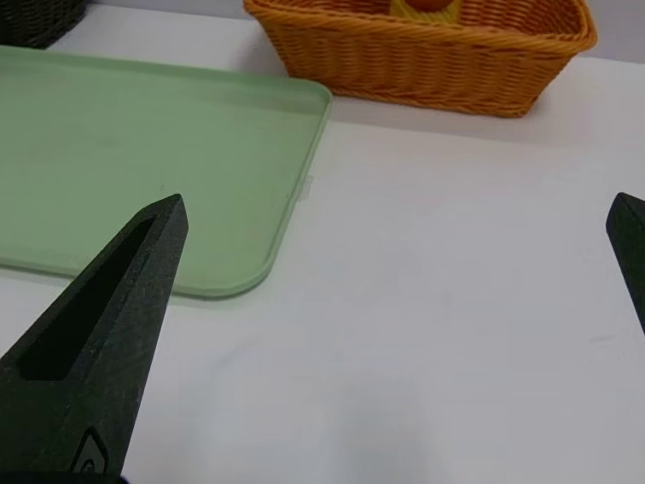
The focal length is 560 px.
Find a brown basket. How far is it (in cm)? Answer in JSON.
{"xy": [477, 67], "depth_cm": 46.2}
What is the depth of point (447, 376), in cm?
29.8
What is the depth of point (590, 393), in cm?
29.4
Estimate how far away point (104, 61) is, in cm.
53.4
